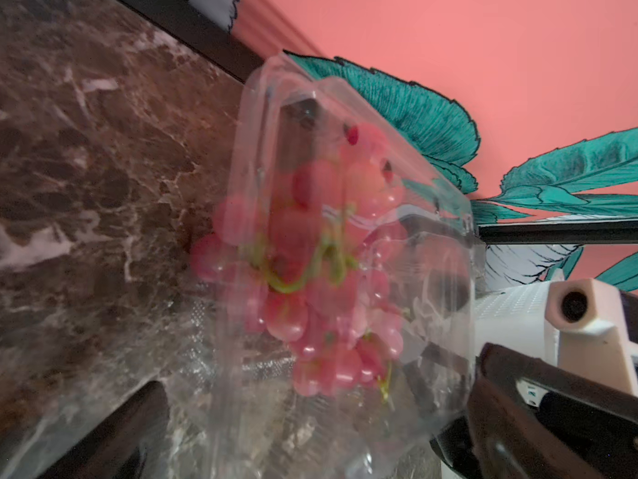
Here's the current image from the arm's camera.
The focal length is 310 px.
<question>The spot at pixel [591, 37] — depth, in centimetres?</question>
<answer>Roughly 17.6 centimetres.</answer>
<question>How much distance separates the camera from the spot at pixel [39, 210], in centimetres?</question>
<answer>Roughly 9.3 centimetres.</answer>
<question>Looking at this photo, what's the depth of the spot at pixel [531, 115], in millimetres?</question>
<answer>Roughly 246 millimetres.</answer>
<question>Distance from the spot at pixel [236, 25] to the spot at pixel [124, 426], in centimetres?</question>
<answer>Roughly 18.3 centimetres.</answer>
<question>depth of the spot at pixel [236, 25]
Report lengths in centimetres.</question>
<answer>Roughly 17.0 centimetres.</answer>
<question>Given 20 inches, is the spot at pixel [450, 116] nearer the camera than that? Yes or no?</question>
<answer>Yes.</answer>
